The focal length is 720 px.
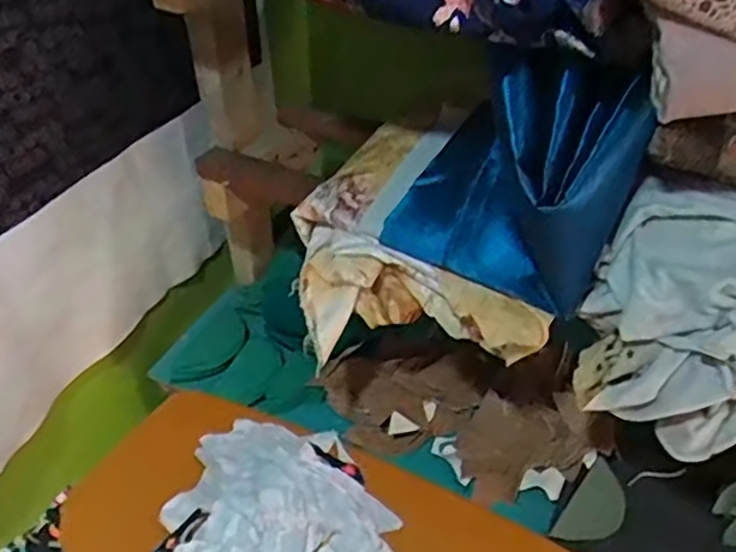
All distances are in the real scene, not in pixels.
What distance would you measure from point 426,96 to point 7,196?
1.462ft

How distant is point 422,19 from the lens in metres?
0.509

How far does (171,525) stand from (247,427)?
0.406ft

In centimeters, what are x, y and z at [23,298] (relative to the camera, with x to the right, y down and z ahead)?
(-35.7, 2.3, 74.2)

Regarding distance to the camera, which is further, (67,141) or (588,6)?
(67,141)

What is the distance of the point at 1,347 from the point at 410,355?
0.447 m

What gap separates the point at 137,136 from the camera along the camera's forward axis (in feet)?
2.696

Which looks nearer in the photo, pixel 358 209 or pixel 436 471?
pixel 358 209

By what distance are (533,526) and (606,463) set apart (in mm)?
103

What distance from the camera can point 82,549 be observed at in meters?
0.610

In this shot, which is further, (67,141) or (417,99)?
(417,99)

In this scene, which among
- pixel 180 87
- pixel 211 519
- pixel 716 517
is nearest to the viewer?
pixel 211 519

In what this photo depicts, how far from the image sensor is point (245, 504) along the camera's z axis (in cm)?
61.8

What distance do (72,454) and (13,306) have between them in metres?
0.268

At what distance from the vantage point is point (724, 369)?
522 mm

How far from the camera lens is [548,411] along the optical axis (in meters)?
0.784

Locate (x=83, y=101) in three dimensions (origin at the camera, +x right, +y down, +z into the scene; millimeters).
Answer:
(-294, -181, 739)

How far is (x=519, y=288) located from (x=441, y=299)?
6.8 centimetres

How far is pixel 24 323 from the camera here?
752 mm

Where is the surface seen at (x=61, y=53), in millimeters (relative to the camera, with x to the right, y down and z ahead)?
(-300, -218, 700)

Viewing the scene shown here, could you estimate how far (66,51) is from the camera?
2.307 ft

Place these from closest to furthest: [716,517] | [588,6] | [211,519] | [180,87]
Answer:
1. [588,6]
2. [211,519]
3. [716,517]
4. [180,87]

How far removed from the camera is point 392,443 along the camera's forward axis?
31.23 inches
